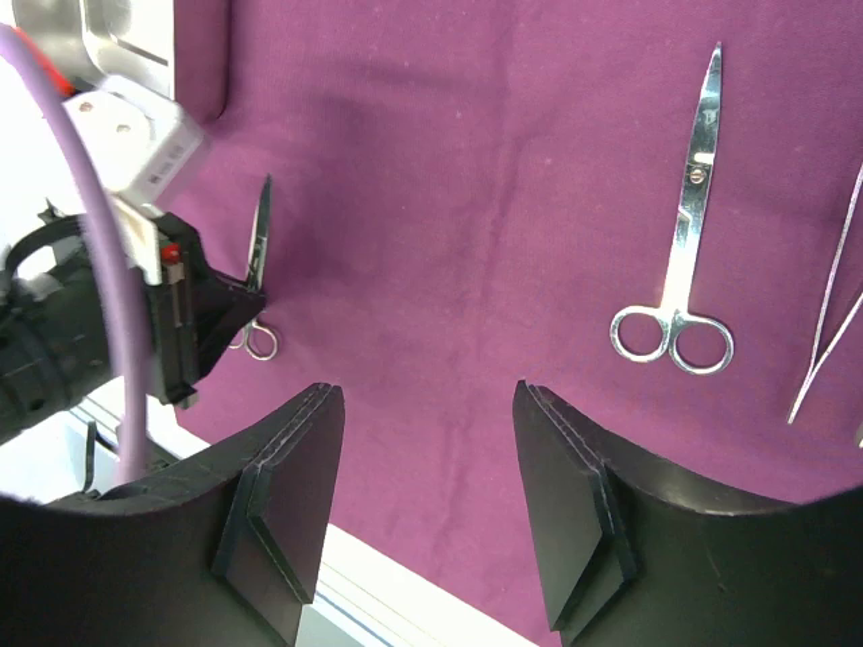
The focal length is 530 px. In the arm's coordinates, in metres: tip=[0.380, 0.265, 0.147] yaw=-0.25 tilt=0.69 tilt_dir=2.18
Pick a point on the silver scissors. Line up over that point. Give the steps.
Silver scissors: at (672, 316)
Going straight down, the gripper lands at: (572, 260)
Offset right in the picture: about 0.049 m
Offset up in the picture: about -0.017 m
Picture right, in the arm's axes = (cos(yaw), sin(yaw)) = (cos(-0.25), sin(-0.25)) = (0.969, -0.247)
Picture up, in the arm's axes = (-sin(yaw), cos(yaw)) = (0.247, 0.969)
Move = offset right * picture right + offset up * picture up = 0.049 * (0.969, -0.247) + (-0.017) * (0.247, 0.969) = (0.043, -0.029) m
Target = tip + move = (0.380, 0.265) + (0.043, -0.029) = (0.423, 0.236) m
Length of the move = sqrt(0.043^2 + (-0.029)^2) = 0.052 m
Lined up already (within 0.02 m)? 0.052 >= 0.02, so no
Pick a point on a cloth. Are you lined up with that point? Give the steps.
Cloth: at (475, 158)
Going straight down, the gripper lands at: (572, 260)
Offset right in the picture: about -0.054 m
Offset up in the picture: about 0.042 m
Picture right, in the arm's axes = (cos(yaw), sin(yaw)) = (cos(-0.25), sin(-0.25)) = (0.969, -0.247)
Picture up, in the arm's axes = (-sin(yaw), cos(yaw)) = (0.247, 0.969)
Move = offset right * picture right + offset up * picture up = -0.054 * (0.969, -0.247) + 0.042 * (0.247, 0.969) = (-0.042, 0.054) m
Target = tip + move = (0.380, 0.265) + (-0.042, 0.054) = (0.338, 0.319) m
Length of the move = sqrt((-0.042)^2 + 0.054^2) = 0.068 m
Lined up (within 0.02 m)? 0.068 >= 0.02, so no
